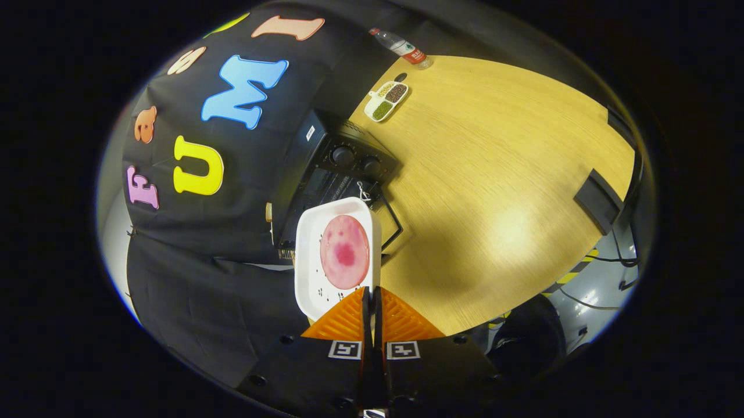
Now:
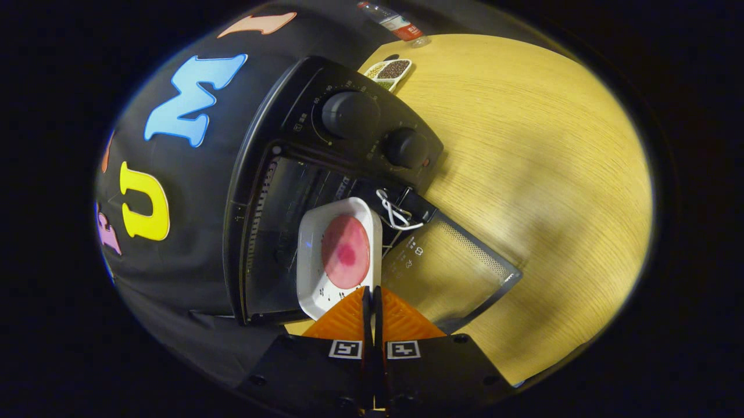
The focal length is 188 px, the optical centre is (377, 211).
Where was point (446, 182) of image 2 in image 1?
[398, 180]
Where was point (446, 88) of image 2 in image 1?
[420, 117]
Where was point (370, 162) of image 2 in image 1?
[353, 171]
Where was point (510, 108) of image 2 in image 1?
[442, 141]
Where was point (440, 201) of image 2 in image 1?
[392, 191]
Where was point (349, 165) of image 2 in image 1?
[345, 171]
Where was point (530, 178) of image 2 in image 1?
[430, 186]
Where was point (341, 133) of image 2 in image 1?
[339, 164]
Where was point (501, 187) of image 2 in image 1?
[416, 188]
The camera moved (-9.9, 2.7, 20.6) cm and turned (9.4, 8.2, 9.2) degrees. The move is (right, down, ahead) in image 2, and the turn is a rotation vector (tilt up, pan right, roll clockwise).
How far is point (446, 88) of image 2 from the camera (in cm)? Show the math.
Match in image 1: (420, 117)
Lens distortion: too large to triangulate
Depth ≈ 21.2 cm
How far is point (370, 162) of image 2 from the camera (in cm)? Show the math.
Match in image 1: (353, 171)
Lens distortion: too large to triangulate
Depth ≈ 14.5 cm
